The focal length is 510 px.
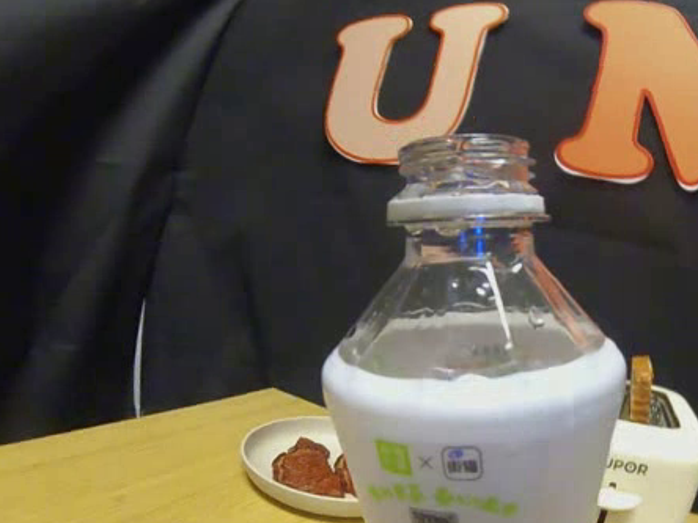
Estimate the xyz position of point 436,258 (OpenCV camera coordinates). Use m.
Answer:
(0.016, -0.001, 0.092)

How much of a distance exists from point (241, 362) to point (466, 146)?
0.828m

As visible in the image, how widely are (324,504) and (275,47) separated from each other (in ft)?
2.944

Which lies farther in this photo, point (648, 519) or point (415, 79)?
point (415, 79)

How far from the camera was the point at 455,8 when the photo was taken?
0.677 metres

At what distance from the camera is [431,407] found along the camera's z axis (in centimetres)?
7.3

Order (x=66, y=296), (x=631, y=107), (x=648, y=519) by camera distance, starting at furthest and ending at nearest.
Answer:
(x=66, y=296) → (x=631, y=107) → (x=648, y=519)

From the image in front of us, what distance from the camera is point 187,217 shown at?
1.003 metres

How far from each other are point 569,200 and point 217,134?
2.328 feet

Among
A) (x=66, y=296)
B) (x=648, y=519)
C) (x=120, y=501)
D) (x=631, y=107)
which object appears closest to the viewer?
(x=648, y=519)

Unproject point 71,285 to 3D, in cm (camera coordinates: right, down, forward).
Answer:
(-54.9, 2.3, 90.6)

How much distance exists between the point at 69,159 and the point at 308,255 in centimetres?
55.8

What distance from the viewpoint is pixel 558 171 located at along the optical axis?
543 mm

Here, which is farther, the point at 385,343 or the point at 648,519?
the point at 648,519

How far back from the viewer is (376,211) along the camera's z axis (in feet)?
2.330

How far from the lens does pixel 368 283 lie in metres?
0.706

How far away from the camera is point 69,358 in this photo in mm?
895

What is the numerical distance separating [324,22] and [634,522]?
0.947 m

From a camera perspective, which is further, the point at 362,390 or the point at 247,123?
the point at 247,123

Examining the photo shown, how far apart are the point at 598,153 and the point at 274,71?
0.634 metres

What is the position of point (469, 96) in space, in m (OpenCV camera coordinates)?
(0.142, -0.252, 0.634)

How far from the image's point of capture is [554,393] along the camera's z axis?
71mm

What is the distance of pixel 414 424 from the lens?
2.92 inches
